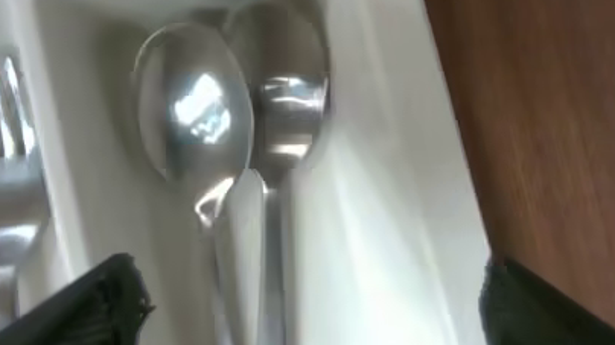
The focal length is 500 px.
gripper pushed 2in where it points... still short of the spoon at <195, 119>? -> Yes
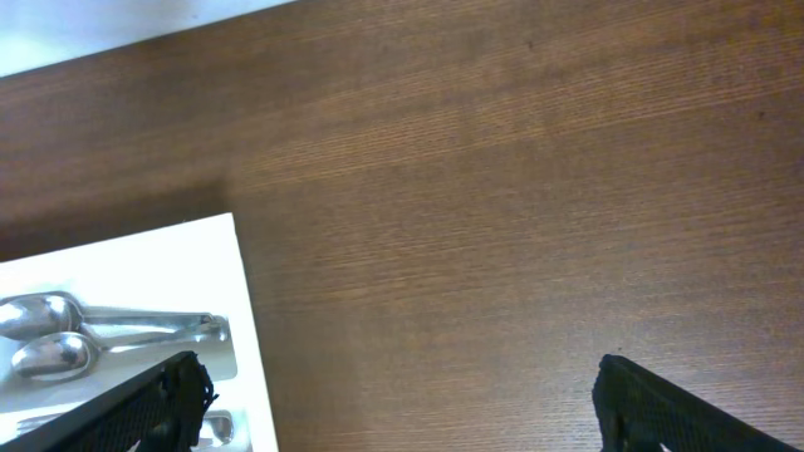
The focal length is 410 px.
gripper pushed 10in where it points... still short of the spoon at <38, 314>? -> No
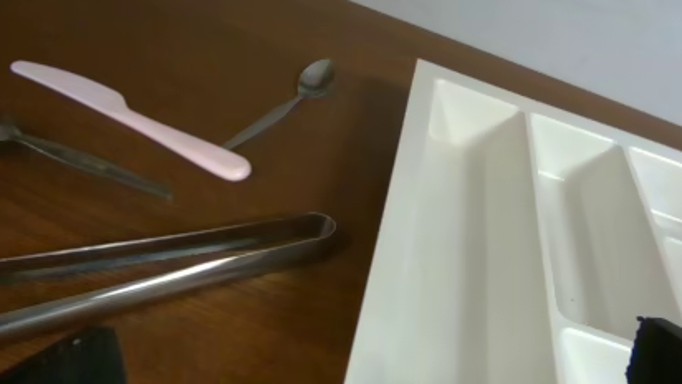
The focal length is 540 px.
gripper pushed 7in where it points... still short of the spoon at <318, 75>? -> Yes
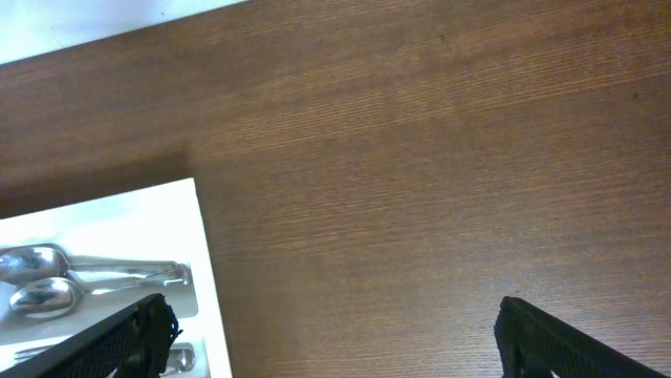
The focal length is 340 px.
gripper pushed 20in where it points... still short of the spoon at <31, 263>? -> No
